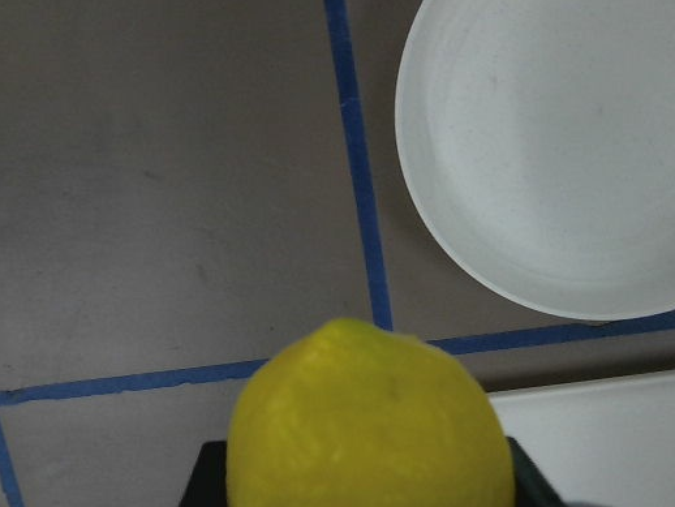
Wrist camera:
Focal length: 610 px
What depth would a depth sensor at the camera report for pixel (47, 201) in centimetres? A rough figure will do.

32 centimetres

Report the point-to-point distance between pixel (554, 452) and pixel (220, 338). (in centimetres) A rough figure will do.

20 centimetres

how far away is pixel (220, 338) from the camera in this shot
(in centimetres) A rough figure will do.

34 centimetres

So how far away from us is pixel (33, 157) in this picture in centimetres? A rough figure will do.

31 centimetres

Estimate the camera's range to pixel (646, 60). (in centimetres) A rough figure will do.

29 centimetres

